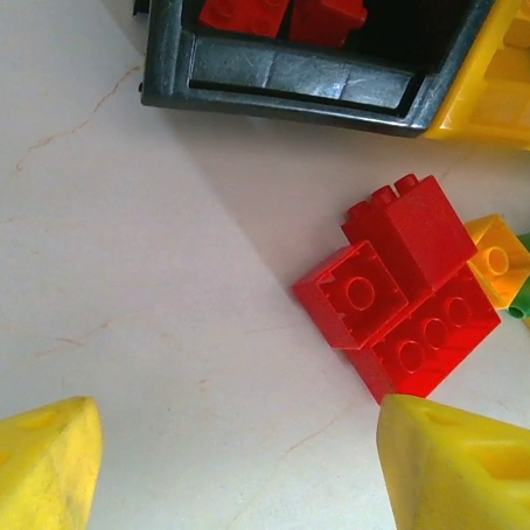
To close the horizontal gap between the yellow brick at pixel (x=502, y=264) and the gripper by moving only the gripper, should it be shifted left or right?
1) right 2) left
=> 1
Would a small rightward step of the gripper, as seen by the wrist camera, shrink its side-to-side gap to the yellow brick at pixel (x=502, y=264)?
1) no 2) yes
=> 2
